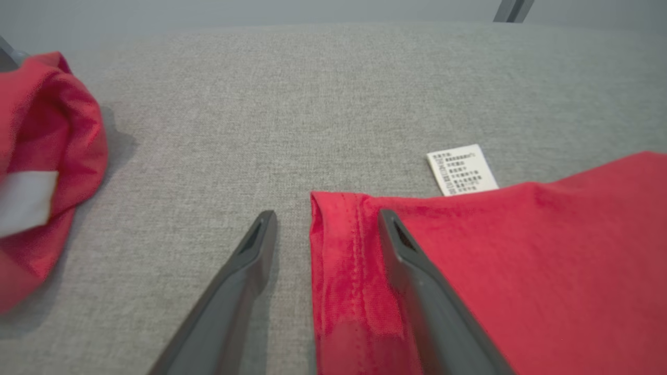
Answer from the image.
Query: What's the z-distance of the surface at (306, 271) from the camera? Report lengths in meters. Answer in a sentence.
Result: The estimated depth of the surface at (306, 271) from the camera is 0.098 m.
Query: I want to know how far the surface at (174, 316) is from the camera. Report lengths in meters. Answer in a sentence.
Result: The z-distance from the camera to the surface at (174, 316) is 0.090 m.
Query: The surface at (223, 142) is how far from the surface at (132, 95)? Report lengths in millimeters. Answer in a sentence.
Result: The actual distance between the surface at (132, 95) and the surface at (223, 142) is close to 89 mm.
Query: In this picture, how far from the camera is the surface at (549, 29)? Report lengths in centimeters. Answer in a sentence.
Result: The surface at (549, 29) sits 21.0 cm from the camera.
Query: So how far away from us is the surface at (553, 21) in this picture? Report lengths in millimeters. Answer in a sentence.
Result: Along the camera's viewing axis, the surface at (553, 21) is 472 mm out.
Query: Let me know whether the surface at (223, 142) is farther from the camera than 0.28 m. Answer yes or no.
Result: no
